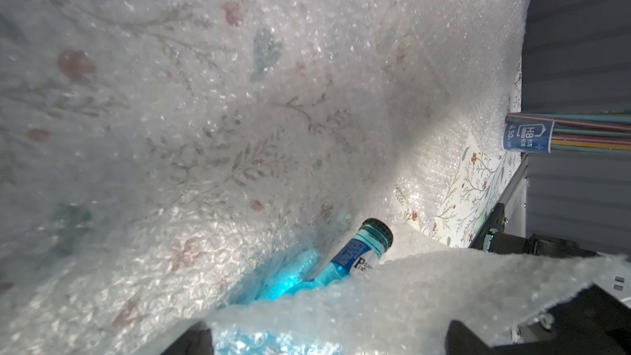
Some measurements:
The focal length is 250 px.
Prompt: Along the approach axis only, how far from the fingertips to the bottle, in millimeters? Number only.
Response: 93

Prompt: Would you say the bottle is left or right of the gripper?
Response: right

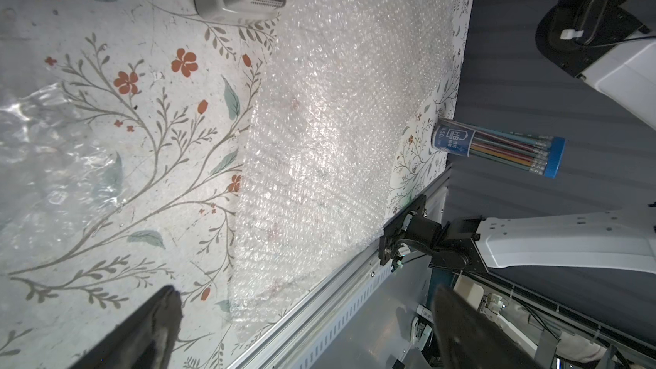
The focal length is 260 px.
Prompt: Along the approach axis only, how far from the fingertips to the bubble wrap near (361, 58), in millimeters? Number only.
Response: 263

Prompt: Would you say the bubble wrap near (361, 58) is left or right of the gripper?
Response: right

